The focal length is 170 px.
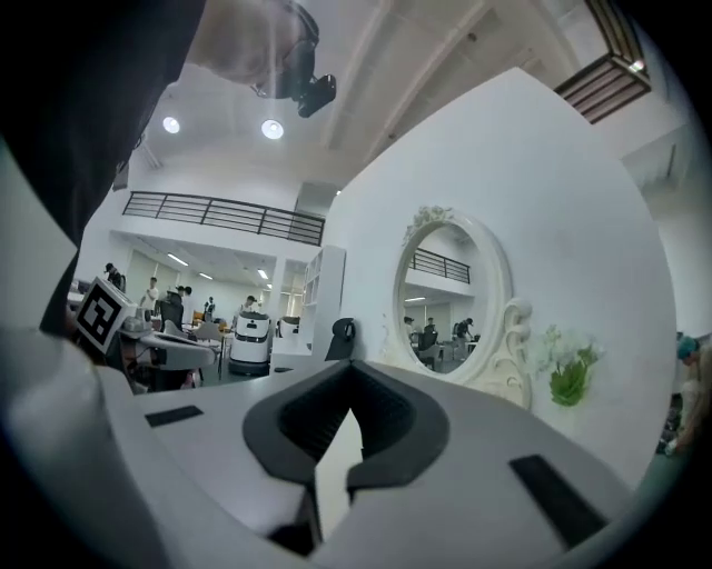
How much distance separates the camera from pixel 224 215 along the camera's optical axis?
349.8cm

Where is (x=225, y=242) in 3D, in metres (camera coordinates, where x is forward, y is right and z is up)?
(3.386, -3.082, 0.899)

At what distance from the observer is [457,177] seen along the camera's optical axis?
56.1 centimetres

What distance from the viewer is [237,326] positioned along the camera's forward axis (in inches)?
97.12

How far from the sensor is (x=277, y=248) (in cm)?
380.0

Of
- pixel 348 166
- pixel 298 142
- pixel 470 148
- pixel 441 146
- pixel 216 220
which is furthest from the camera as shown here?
pixel 348 166

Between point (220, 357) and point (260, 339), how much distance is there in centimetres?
72.6

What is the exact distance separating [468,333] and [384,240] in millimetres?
786

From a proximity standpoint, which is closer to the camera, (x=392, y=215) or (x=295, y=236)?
(x=392, y=215)

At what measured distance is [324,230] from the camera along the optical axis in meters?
4.248

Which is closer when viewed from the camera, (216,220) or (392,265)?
(392,265)

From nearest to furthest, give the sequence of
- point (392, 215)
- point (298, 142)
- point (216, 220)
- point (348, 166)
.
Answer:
point (392, 215) < point (216, 220) < point (298, 142) < point (348, 166)

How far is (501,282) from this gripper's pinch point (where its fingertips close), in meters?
0.467

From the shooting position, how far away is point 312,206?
483.2 centimetres

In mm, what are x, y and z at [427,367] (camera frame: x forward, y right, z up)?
(564, 280, -331)

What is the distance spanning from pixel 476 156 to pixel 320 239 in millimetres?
4121

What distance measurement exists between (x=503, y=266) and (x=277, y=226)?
4.548 metres

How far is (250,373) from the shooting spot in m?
2.333

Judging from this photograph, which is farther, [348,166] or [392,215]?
[348,166]

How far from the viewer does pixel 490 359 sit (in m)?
0.339

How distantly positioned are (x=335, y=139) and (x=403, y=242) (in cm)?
557.5

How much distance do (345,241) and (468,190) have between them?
1.620 meters

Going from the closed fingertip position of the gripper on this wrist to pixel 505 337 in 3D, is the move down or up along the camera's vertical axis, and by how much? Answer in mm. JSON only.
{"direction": "down", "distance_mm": 89}

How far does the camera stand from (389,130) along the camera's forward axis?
153.09 inches

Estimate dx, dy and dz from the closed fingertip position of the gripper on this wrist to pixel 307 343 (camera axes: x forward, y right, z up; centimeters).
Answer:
(185.2, -56.8, -73.7)

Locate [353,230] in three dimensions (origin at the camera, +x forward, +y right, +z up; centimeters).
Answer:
(180.5, -0.9, 55.1)

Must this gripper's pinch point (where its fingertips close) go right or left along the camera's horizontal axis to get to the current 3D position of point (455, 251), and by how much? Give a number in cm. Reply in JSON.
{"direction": "right", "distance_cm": 38.0}
